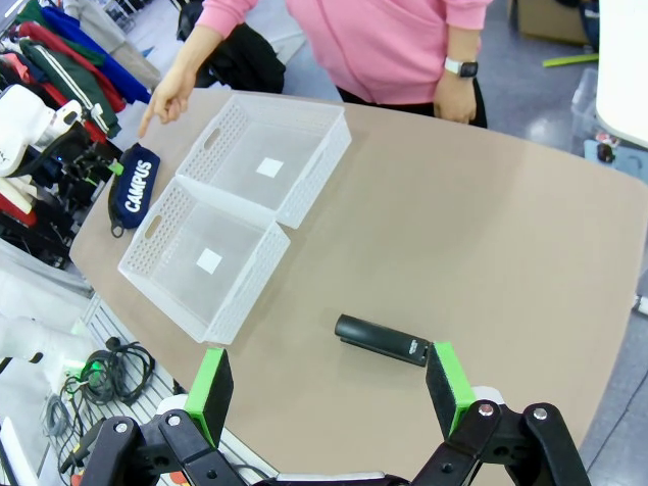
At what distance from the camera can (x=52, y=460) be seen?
0.772 metres

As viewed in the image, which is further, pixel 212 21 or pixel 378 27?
pixel 212 21

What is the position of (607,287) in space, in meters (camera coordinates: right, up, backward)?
(0.362, -0.055, -0.372)

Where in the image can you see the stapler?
(385, 342)

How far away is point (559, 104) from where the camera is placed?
1.481 m

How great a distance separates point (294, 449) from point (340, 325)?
186 mm

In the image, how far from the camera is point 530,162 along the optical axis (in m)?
0.486

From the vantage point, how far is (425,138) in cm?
57.8

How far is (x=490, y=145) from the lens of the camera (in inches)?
20.64

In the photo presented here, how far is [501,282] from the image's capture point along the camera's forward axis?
1.433 ft

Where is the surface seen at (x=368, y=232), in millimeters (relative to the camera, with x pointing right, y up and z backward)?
(66, 16, -545)

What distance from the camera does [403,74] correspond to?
671 mm

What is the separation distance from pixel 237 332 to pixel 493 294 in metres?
0.380

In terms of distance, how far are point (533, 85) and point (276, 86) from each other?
1.471m

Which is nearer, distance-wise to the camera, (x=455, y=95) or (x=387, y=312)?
(x=387, y=312)

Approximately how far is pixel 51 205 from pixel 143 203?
2.393 m

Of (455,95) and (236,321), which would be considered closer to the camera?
(236,321)

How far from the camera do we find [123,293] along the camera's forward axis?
2.337 feet
